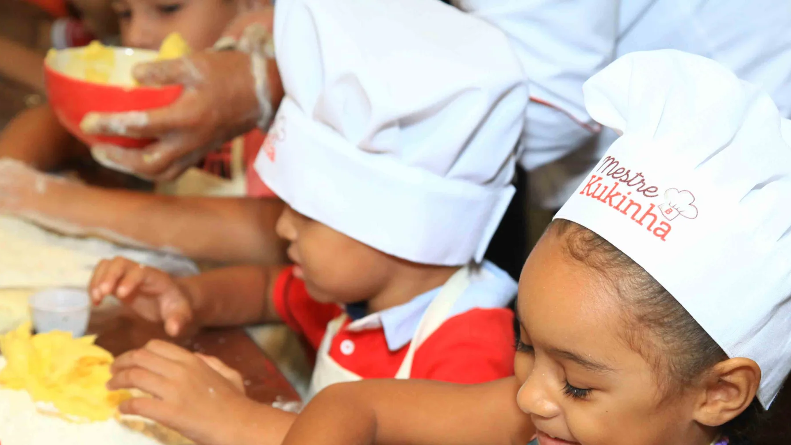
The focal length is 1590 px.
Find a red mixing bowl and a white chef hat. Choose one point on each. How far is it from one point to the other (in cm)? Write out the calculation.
Red mixing bowl: pixel (102, 95), depth ≈ 163.4 cm
White chef hat: pixel (737, 209), depth ≈ 115.9 cm
Gap in the image plane ≈ 61.8 cm
Depth gap = 163.4 - 115.9 = 47.5 cm
Distance = sqrt(gap in the image plane^2 + depth gap^2) = sqrt(61.8^2 + 47.5^2) = 77.9 cm
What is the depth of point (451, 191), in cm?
147.3
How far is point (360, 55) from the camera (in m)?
1.413
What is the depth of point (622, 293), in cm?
117.1
